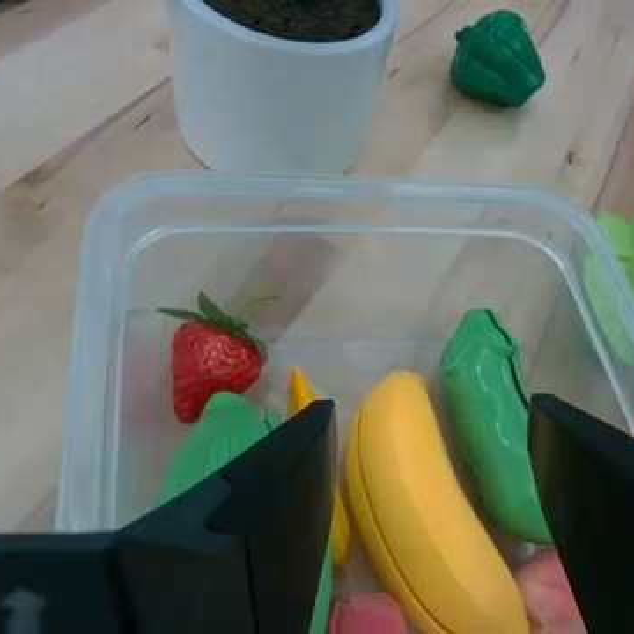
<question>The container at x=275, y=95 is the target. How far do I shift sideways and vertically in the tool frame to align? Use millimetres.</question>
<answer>Left 51 mm; up 63 mm.</answer>
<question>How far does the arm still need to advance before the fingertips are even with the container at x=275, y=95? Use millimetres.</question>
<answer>Approximately 145 mm.</answer>
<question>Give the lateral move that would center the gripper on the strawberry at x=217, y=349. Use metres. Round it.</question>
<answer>Left 0.06 m.</answer>
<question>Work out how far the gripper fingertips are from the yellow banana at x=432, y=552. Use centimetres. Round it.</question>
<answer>Approximately 7 cm.</answer>
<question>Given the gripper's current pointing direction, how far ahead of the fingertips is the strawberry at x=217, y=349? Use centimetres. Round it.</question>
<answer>Approximately 7 cm.</answer>
